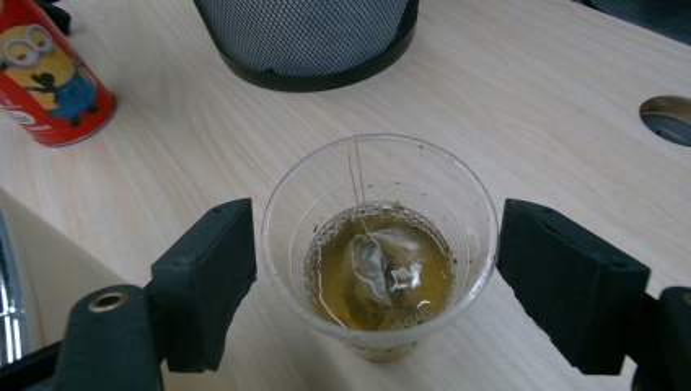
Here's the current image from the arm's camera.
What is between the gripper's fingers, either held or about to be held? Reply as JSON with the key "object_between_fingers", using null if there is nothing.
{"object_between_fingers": "clear plastic cup"}
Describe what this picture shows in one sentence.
Two black gripper fingers are on either side of a clear plastic cup of yellowish-brown liquid with a tea bag in it, on a light wooden table with a red cartoon can and a black mesh container nearby.
dist the point at (188, 98) to the tea bag seen at (375, 266) in millimeters?
roughly 239 millimetres
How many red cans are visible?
There is one red can visible.
